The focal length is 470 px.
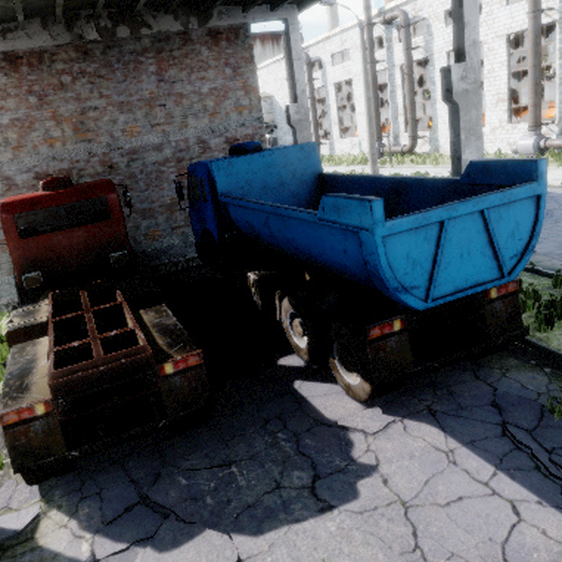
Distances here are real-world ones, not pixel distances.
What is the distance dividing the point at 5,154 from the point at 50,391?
10.4 meters

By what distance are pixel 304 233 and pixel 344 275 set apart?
3.35 feet

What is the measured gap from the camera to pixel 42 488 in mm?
6411

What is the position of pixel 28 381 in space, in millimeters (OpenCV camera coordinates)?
(-3642, 1439, 6385)

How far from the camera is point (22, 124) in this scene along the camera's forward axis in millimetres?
12989

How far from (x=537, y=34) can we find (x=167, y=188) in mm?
22663

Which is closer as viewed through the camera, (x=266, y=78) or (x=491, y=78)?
(x=491, y=78)

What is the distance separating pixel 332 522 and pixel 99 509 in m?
2.93

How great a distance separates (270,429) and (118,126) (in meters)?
11.2

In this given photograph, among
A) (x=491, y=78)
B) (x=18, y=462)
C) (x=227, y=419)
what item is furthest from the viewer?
(x=491, y=78)

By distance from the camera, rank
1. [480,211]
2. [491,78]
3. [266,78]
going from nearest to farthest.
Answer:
[480,211] → [491,78] → [266,78]

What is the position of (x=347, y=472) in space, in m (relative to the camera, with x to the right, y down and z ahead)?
(0.77, 2.40, 6.32)

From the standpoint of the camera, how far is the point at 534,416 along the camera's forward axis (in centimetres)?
703

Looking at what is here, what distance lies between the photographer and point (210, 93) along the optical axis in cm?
1540

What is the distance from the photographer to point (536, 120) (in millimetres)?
27976

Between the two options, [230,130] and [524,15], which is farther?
[524,15]

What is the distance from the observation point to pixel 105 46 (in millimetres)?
13553

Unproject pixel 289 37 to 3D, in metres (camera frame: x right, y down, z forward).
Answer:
(0.20, -8.12, 15.47)

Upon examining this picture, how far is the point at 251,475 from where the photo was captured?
6.39 metres

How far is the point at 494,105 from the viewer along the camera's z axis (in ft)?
102

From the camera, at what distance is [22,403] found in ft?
19.8

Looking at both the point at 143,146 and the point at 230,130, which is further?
the point at 230,130

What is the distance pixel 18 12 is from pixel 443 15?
2991 cm
